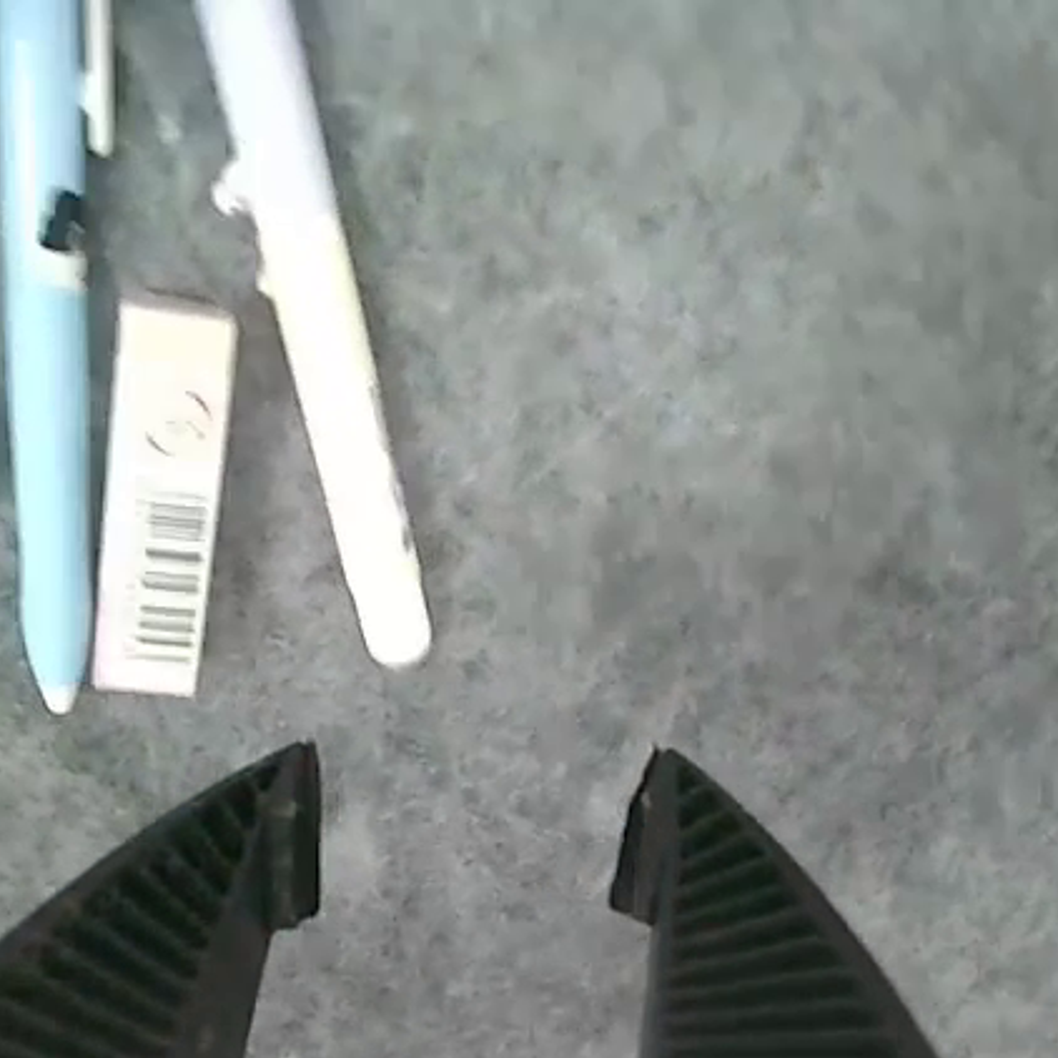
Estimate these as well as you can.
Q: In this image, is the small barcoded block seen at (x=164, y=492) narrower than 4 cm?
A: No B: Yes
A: B
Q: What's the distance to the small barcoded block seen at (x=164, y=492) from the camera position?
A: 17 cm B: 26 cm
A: A
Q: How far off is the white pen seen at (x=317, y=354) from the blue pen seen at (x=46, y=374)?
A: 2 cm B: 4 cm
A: B
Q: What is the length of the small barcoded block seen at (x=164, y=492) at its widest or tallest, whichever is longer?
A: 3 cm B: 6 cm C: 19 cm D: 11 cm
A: B
